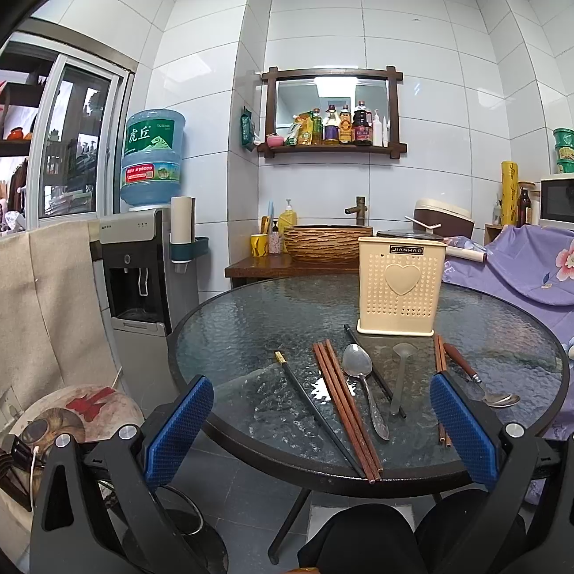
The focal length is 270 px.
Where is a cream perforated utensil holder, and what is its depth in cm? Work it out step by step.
Pixel: (400, 272)
Edges: (359, 284), (439, 288)
Apparent size = √((439 - 359)² + (288 - 284)²) = 80 px
Physical size ≈ 13.0 cm
Depth = focal length × physical size / apparent size = 270 × 13.0 / 80 = 43.9 cm
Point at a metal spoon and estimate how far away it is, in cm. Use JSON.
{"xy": [356, 359], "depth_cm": 33.5}
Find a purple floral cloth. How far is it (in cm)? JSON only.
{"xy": [537, 262], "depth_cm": 81.0}
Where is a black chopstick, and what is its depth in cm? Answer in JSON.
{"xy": [279, 357], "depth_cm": 36.0}
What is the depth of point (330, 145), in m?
1.19
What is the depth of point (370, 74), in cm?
108.2
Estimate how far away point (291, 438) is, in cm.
22.6
